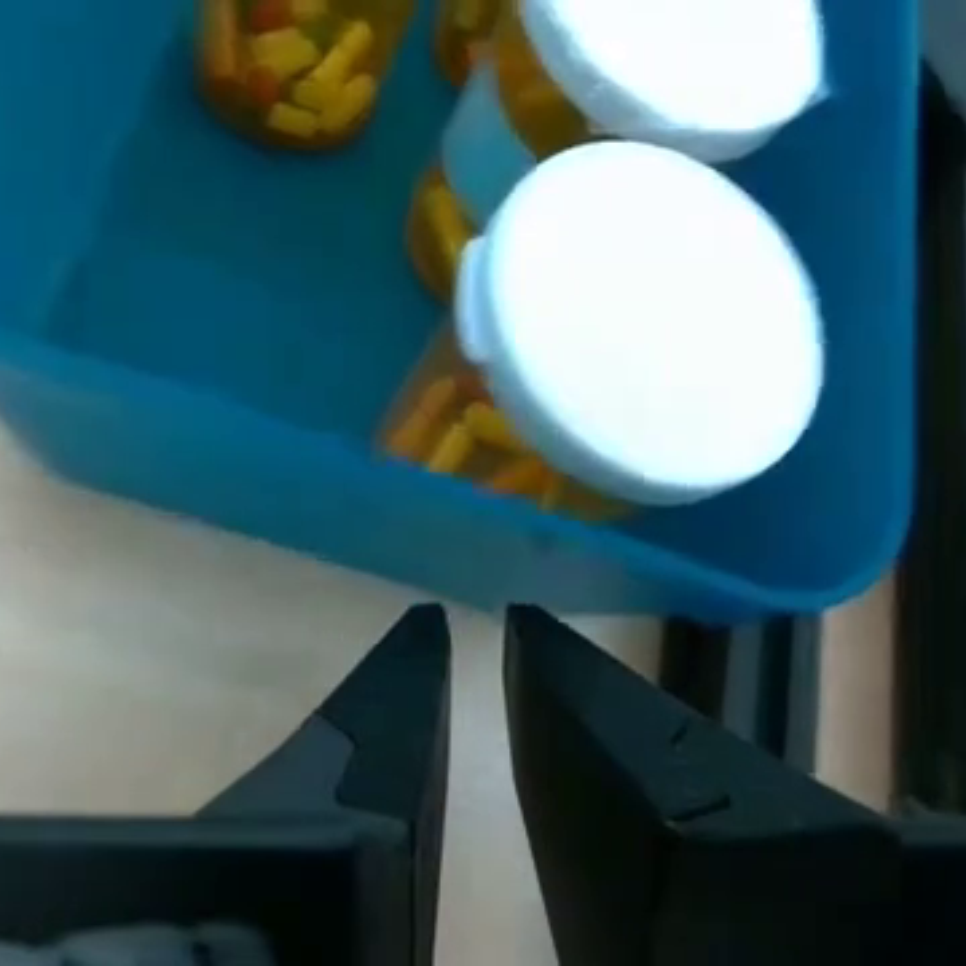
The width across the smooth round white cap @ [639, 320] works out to 4.2 centimetres.
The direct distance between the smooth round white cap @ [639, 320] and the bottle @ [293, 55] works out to 9.2 centimetres.
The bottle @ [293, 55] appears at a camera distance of 15.3 centimetres.
